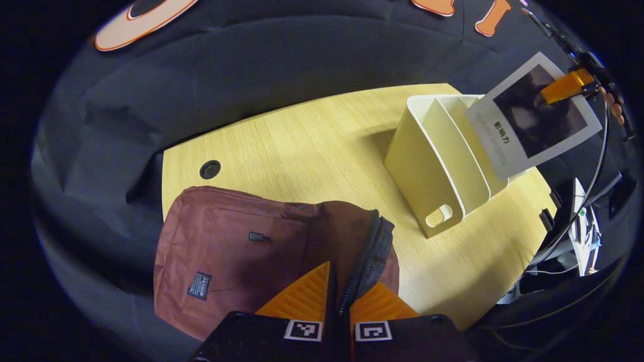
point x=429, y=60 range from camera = 50.4 centimeters
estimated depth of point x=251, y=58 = 32.4 centimeters
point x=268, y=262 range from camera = 28.9 centimeters
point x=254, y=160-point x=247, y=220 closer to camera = Point x=247, y=220
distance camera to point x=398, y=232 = 37.7 centimeters
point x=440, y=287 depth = 31.1 centimeters
